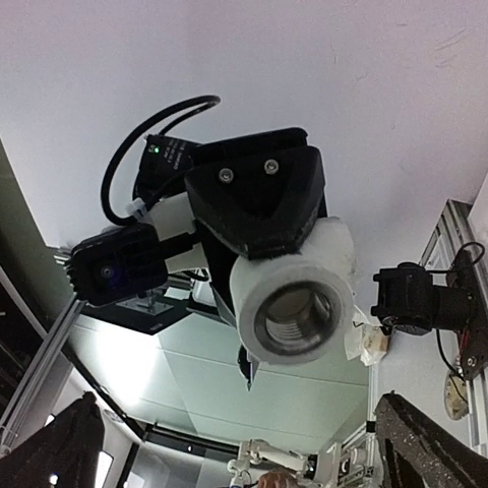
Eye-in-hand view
The distance separating the white fitting at pixel (323, 263) from the fingertips is 52 millimeters.
